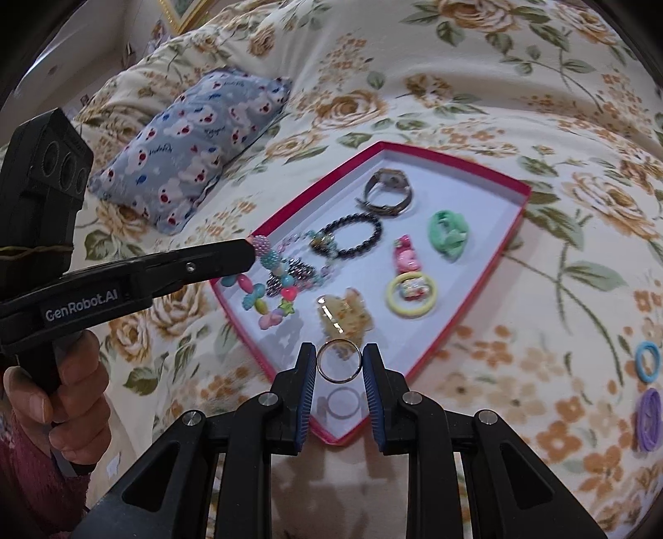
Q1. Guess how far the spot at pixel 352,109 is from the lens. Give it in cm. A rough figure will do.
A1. 48 cm

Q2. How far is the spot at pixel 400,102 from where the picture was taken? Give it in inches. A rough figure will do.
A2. 17 in

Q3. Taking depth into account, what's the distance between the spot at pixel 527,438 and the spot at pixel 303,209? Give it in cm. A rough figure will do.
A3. 30 cm

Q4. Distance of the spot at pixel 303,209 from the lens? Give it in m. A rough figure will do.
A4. 0.29 m

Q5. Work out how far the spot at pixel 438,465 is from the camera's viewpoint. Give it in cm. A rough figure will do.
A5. 5 cm

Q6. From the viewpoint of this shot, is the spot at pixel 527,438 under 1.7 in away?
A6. Nope

